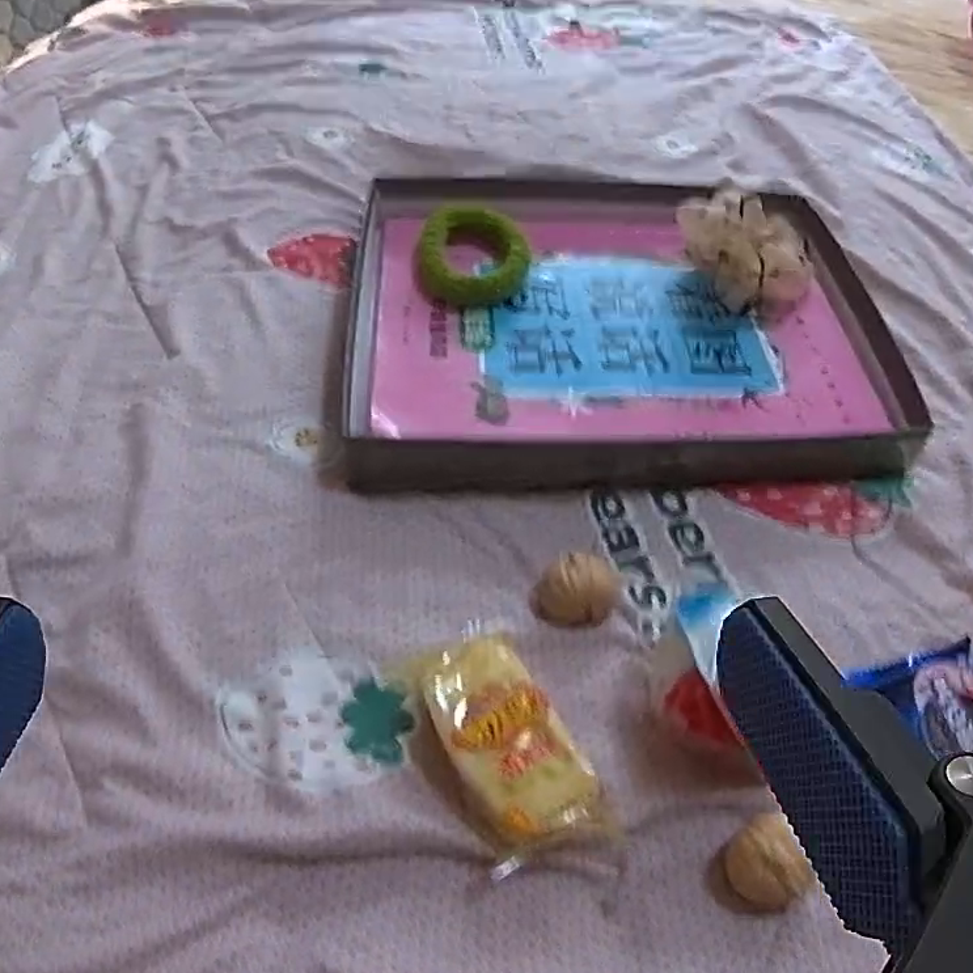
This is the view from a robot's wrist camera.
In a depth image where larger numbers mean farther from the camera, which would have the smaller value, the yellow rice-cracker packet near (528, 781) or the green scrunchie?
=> The yellow rice-cracker packet.
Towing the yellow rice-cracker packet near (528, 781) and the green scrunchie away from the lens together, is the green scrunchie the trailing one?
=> No.
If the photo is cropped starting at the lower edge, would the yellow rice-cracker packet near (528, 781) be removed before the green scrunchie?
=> Yes.
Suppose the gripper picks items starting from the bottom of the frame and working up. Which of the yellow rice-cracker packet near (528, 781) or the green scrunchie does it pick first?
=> The yellow rice-cracker packet.
